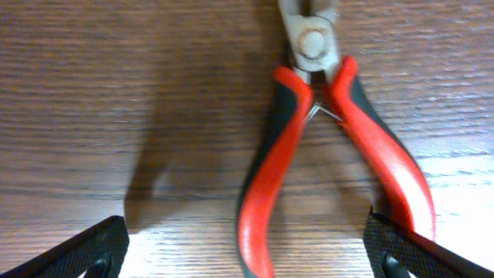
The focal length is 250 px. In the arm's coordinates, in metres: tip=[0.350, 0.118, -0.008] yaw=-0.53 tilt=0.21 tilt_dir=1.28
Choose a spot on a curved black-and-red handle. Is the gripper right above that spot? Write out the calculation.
Curved black-and-red handle: at (294, 92)
Spot straight below the gripper: (245, 228)
Offset right in the image ≈ 0.015 m
Offset up in the image ≈ 0.051 m
Image right, in the arm's axes = (cos(yaw), sin(yaw)) = (cos(-0.53), sin(-0.53)) = (0.863, -0.506)
Image up, in the arm's axes = (-sin(yaw), cos(yaw)) = (0.506, 0.863)
Move = offset right * image right + offset up * image up = 0.015 * (0.863, -0.506) + 0.051 * (0.506, 0.863) = (0.039, 0.036) m
New position = tip + move = (0.350, 0.118) + (0.039, 0.036) = (0.389, 0.154) m
Length of the move = sqrt(0.039^2 + 0.036^2) = 0.053 m
Lined up (within 0.02 m)? 0.053 >= 0.02, so no
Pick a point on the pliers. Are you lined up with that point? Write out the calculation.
Pliers: at (391, 162)
Spot straight below the gripper: (245, 228)
Offset right in the image ≈ 0.048 m
Offset up in the image ≈ 0.028 m
Image right, in the arm's axes = (cos(yaw), sin(yaw)) = (cos(-0.53), sin(-0.53)) = (0.863, -0.506)
Image up, in the arm's axes = (-sin(yaw), cos(yaw)) = (0.506, 0.863)
Move = offset right * image right + offset up * image up = 0.048 * (0.863, -0.506) + 0.028 * (0.506, 0.863) = (0.056, 0.000) m
New position = tip + move = (0.350, 0.118) + (0.056, 0.000) = (0.406, 0.118) m
Length of the move = sqrt(0.056^2 + 0.000^2) = 0.056 m
Lined up (within 0.02 m)? 0.056 >= 0.02, so no
